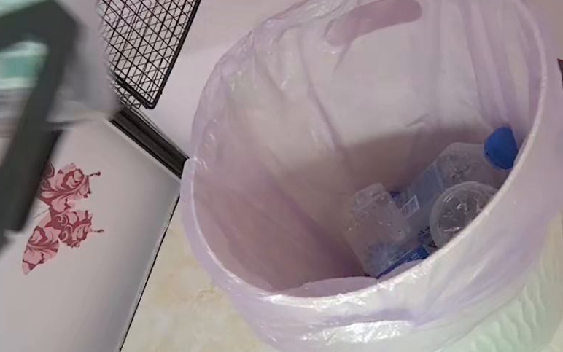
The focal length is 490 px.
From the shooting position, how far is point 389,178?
569 mm

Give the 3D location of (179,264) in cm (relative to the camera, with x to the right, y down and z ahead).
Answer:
(-17.0, 13.6, 79.7)

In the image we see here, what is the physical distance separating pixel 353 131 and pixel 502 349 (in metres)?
0.236

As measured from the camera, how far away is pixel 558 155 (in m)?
0.284

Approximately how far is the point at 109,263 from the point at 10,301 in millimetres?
166

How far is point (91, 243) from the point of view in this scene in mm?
808

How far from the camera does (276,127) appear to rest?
0.477 m

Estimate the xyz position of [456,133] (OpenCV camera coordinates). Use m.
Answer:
(0.173, -0.040, 0.499)

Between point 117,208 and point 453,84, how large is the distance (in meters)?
0.610

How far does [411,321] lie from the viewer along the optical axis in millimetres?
295

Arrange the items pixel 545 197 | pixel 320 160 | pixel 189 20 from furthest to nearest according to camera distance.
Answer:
pixel 320 160
pixel 189 20
pixel 545 197

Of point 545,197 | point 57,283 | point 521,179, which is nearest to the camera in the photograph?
point 521,179

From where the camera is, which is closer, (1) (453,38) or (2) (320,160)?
(1) (453,38)

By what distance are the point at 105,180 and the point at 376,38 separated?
561 mm

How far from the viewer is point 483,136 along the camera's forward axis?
0.478 metres

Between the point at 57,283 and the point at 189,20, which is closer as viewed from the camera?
the point at 189,20

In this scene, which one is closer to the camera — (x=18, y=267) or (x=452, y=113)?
(x=452, y=113)

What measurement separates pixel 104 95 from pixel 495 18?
269 millimetres

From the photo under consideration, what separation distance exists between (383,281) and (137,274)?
700mm

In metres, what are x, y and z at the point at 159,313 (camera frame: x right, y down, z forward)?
(-0.196, 0.205, 0.768)

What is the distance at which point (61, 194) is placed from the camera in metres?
0.769

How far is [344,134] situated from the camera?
519 millimetres

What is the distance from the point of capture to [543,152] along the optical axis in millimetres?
269
